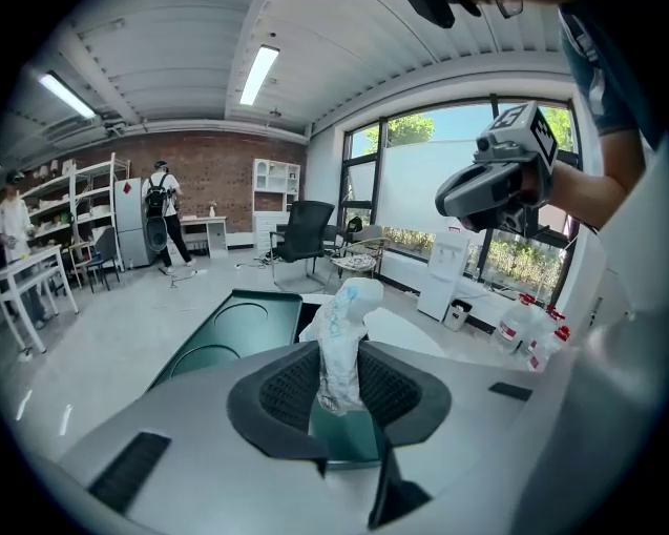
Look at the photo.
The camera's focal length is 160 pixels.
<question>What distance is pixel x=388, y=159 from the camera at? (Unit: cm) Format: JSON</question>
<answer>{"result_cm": 226.3}</answer>
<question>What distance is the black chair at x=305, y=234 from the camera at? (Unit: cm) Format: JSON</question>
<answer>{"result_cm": 156.2}</answer>
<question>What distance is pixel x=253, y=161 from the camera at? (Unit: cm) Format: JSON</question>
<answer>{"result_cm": 284.4}</answer>
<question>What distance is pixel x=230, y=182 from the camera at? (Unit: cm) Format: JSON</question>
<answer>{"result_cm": 273.4}</answer>
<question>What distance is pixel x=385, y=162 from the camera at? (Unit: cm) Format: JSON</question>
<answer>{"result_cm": 231.2}</answer>
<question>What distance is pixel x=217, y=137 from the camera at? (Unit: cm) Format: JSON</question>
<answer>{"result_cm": 222.6}</answer>
